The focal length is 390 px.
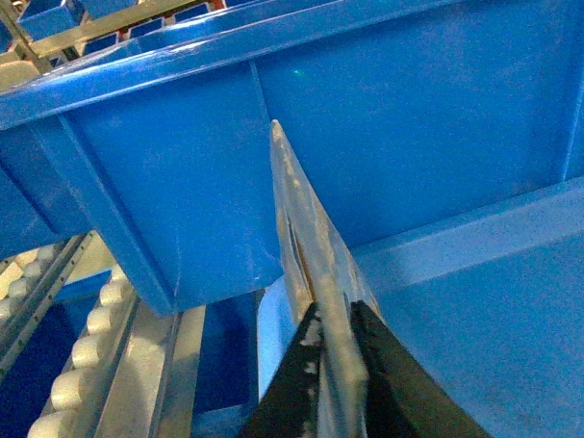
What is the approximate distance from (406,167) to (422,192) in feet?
0.083

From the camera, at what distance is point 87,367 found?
0.315 m

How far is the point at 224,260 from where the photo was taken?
27.2 centimetres

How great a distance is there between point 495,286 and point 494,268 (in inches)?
0.69

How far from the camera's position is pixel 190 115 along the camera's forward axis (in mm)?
216

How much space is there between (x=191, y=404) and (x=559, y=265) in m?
0.274

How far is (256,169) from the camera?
0.238 meters

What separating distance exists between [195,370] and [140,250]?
106 mm

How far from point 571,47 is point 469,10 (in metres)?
0.074

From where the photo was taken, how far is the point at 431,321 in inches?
9.61

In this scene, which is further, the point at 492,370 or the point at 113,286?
the point at 113,286

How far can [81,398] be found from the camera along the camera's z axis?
0.953 feet

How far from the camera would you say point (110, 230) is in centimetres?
24.7

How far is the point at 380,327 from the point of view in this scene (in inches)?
3.23

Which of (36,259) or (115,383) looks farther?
(36,259)

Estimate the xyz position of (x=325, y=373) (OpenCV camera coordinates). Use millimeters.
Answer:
(7, 32, 80)

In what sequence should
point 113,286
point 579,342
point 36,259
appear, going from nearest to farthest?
point 579,342
point 113,286
point 36,259

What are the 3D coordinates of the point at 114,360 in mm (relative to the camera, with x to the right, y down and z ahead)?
(-147, 118, 320)

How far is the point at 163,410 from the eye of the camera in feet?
0.870

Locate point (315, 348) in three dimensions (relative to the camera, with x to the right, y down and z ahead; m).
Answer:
(0.005, 0.026, 0.076)

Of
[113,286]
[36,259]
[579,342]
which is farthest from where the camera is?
[36,259]

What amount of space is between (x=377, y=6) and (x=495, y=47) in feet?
0.266
